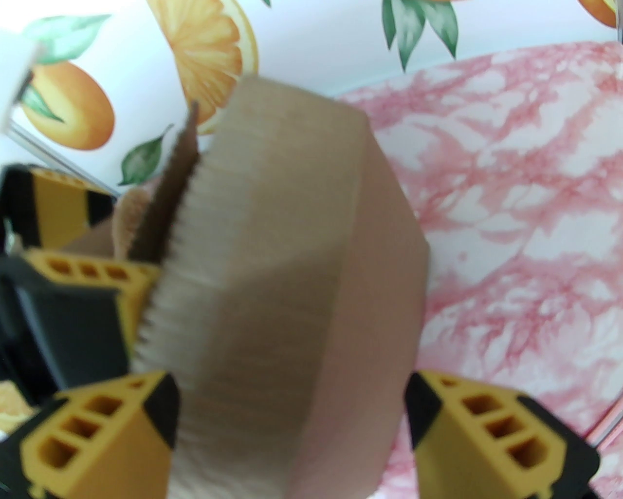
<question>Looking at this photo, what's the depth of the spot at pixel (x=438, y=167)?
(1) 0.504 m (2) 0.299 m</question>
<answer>(2)</answer>
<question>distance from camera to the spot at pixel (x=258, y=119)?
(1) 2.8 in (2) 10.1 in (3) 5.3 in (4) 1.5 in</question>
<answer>(3)</answer>
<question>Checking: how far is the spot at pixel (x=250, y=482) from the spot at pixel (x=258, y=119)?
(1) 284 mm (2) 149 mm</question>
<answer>(2)</answer>
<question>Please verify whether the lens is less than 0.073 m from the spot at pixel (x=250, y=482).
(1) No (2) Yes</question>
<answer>(1)</answer>
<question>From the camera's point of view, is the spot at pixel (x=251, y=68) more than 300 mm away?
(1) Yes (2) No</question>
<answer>(1)</answer>
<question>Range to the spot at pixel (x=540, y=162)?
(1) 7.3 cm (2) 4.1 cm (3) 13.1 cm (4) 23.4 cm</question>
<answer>(4)</answer>
